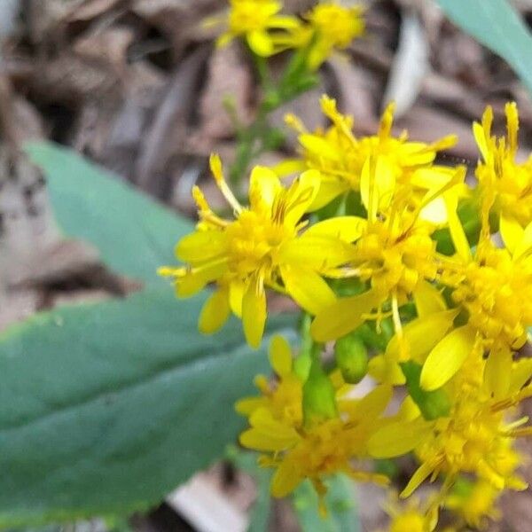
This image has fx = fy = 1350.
distance from camera to the green flower bud at x=318, y=395?
(A) 87 millimetres
(B) 55 millimetres
(A) 87 millimetres
So how far away from us is the yellow petal at x=315, y=252 in this picture?
(A) 80 millimetres
(B) 121 millimetres
(A) 80 millimetres
Find the distance between the green leaf at x=109, y=213 and the camera.
(A) 130 millimetres
(B) 523 millimetres
(C) 260 millimetres
(A) 130 millimetres
Compute the depth of the spot at x=447, y=428 in camera coordinates.
(A) 83 millimetres
(B) 54 millimetres
(C) 35 millimetres
(A) 83 millimetres
Tell me how far into the scene the spot at x=359, y=369 sits, measured from the camera.
(A) 84 millimetres
(B) 41 millimetres
(A) 84 millimetres
What is the depth value of the spot at x=311, y=448?
(A) 87 millimetres
(B) 25 millimetres
(C) 13 millimetres
(D) 46 millimetres
(A) 87 millimetres
